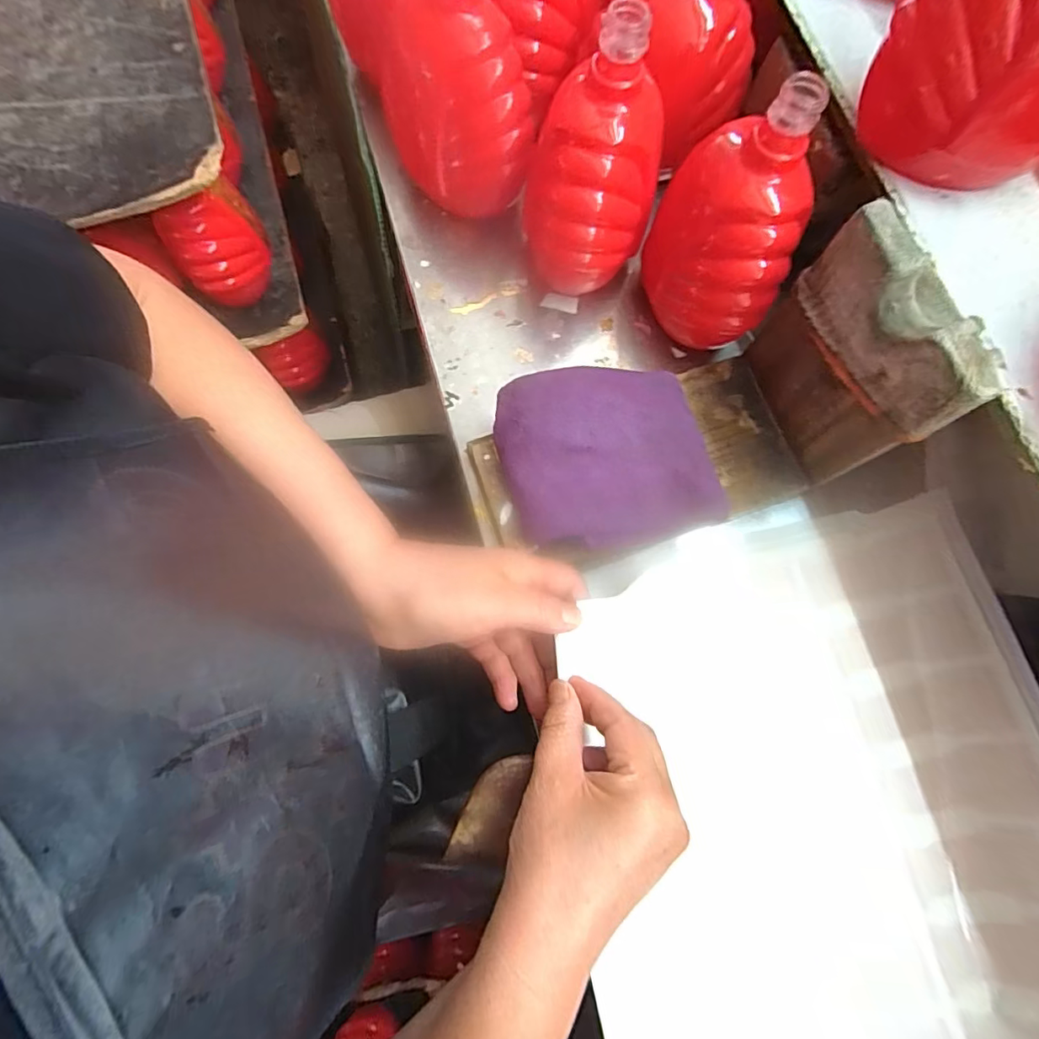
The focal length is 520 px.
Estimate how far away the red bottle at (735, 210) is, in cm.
34.7
